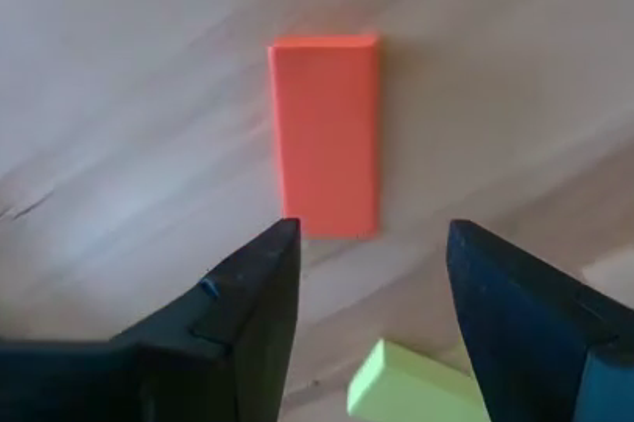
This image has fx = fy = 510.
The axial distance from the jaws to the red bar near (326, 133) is 0.045 metres.
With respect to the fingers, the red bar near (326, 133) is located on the left.
